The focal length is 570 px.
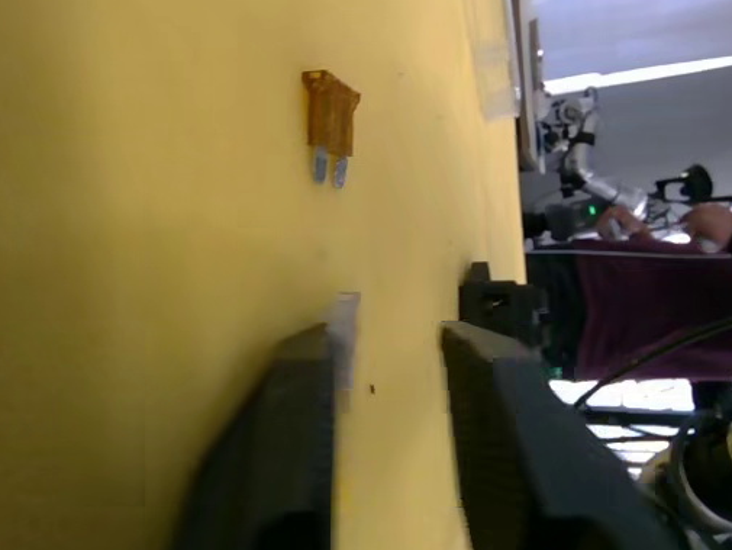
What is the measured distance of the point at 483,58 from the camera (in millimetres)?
343

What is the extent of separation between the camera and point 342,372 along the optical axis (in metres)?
0.099

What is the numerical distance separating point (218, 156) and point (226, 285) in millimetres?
19

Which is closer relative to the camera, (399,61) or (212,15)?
(212,15)

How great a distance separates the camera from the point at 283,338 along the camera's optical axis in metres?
0.095

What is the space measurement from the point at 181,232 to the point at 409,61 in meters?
0.146

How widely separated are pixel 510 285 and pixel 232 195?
178mm

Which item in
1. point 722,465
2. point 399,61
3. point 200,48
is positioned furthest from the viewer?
point 722,465

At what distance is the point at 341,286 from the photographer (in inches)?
4.80

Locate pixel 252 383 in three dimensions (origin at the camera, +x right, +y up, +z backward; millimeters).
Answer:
(-17, -16, -84)

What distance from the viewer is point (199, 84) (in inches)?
3.16

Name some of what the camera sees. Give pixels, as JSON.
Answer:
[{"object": "small pale fuse", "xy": [344, 338]}]

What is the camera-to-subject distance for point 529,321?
23.9 cm

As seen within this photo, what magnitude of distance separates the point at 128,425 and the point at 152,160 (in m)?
0.032

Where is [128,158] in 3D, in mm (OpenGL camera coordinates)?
(-28, 14, -66)

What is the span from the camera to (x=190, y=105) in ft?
0.255

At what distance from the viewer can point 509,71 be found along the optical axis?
0.352 meters
